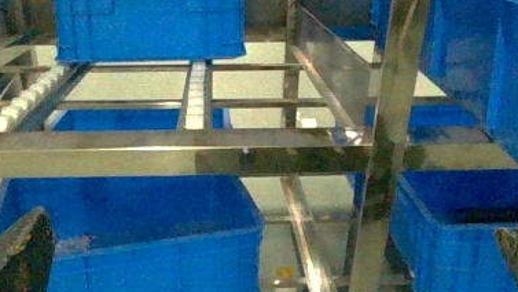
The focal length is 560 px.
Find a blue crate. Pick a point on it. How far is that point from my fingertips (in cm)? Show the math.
Where the fingertips would meet: at (285, 232), depth: about 10.0 cm
Blue crate: at (125, 7), depth: about 88.2 cm
Forward = object depth - fingertip depth = 88.2 - 10.0 = 78.2 cm
Right of the fingertips: about -18.4 cm
Down from the fingertips: about -17.9 cm
Straight-line distance = sqrt(forward^2 + right^2 + down^2) = sqrt(78.2^2 + (-18.4)^2 + (-17.9)^2) = 82.3 cm
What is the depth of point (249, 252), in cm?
86.7
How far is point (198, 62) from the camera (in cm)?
94.0
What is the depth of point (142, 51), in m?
0.91
